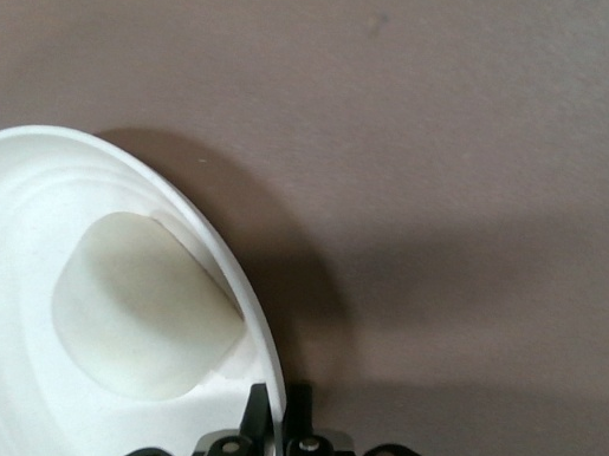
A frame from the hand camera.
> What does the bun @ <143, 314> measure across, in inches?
Best guess: 2.7 in.
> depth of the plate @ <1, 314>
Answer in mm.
The camera is 217 mm from the plate @ <1, 314>.
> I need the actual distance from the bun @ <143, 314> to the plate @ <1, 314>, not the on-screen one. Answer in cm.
Close to 10.6 cm.
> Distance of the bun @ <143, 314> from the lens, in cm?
Somewhere near 16.1 cm.
